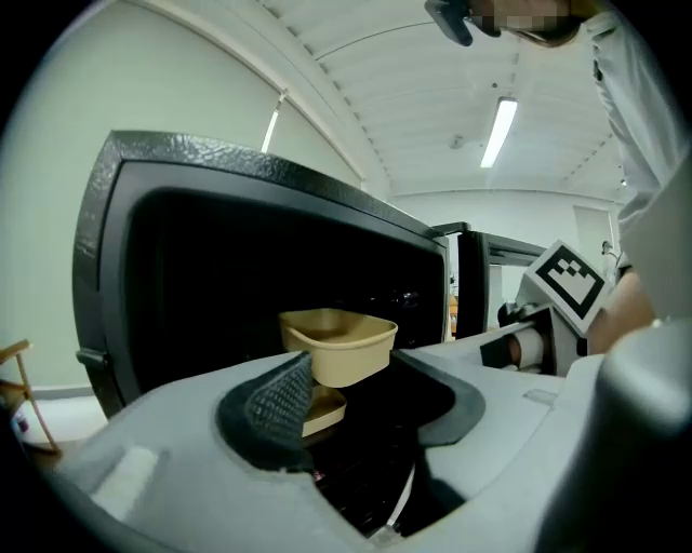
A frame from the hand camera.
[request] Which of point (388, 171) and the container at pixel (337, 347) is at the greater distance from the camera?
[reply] Point (388, 171).
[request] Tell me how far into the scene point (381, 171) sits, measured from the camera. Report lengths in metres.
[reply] Approx. 2.596 metres.
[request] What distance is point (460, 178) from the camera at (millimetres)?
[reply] Approx. 2571 millimetres.
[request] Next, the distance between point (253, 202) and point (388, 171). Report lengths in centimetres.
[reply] Approx. 333.8 centimetres.
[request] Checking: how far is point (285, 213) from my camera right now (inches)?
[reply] Approx. 3.4 inches.
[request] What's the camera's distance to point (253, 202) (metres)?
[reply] Approx. 0.074 metres.
